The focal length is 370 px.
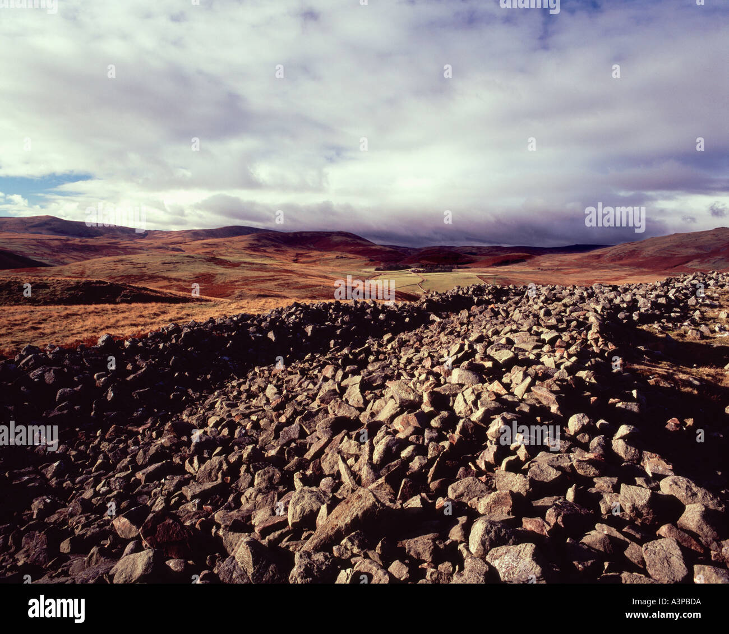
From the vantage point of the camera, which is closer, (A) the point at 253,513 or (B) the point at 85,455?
(A) the point at 253,513

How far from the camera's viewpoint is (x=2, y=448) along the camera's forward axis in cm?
787

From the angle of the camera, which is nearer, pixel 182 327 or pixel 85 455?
pixel 85 455

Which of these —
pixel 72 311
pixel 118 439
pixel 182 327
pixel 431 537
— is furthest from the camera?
pixel 72 311

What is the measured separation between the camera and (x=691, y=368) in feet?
26.5

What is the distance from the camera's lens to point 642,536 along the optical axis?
3951 mm

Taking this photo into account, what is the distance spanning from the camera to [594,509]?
4387 mm

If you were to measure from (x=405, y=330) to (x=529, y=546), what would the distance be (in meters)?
11.4

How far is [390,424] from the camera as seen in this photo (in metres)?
6.41

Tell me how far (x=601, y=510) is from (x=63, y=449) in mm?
10027

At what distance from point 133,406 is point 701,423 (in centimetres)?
1215

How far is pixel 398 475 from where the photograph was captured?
5.13 metres

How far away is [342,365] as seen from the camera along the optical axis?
33.9 ft

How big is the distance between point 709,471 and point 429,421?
3876mm

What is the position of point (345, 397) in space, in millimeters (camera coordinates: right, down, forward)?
(-420, 1743, 8016)

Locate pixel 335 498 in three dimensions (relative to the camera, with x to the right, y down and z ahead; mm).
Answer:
(-403, 2482, 5055)

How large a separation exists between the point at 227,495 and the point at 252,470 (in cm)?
49

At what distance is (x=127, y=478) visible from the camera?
6742mm

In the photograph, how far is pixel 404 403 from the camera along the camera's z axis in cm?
658

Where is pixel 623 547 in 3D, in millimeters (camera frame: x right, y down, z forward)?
(2741, 2441, 3906)

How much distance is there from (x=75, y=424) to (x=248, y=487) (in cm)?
601

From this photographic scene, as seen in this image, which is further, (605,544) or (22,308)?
(22,308)
